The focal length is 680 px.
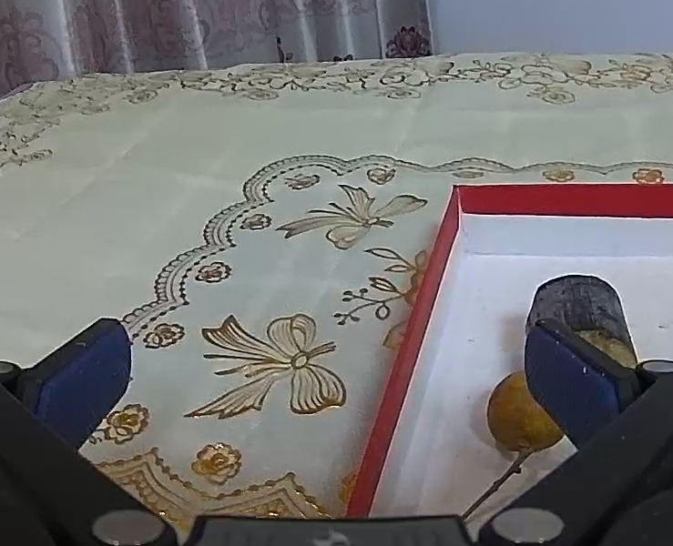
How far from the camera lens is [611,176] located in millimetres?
357

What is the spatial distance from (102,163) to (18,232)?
9.9 cm

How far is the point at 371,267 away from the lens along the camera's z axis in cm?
31.2

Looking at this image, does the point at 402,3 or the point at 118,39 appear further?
the point at 402,3

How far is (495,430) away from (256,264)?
16.0cm

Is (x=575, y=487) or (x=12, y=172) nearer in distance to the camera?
(x=575, y=487)

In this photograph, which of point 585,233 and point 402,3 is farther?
point 402,3

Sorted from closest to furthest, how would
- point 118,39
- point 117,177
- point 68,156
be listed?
point 117,177
point 68,156
point 118,39

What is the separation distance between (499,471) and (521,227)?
12.9cm

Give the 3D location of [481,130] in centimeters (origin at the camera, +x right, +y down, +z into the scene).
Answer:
(9.6, -9.2, 43.4)

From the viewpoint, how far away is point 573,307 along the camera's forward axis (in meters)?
0.211

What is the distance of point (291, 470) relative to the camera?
0.700 feet

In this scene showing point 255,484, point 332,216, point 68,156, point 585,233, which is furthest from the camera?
point 68,156

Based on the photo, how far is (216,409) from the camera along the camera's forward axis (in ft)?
0.796

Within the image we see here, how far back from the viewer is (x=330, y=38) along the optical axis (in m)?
1.192

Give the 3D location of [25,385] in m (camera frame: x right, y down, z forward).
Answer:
(-0.050, 0.020, 0.103)

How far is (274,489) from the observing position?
20.8cm

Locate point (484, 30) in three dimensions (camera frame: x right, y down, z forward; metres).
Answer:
(0.287, -0.460, 1.230)

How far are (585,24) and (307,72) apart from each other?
29.22 inches

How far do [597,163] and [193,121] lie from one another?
304 millimetres

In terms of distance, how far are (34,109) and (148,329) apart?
40.9 cm

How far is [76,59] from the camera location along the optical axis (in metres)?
0.818

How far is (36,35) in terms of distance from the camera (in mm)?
792
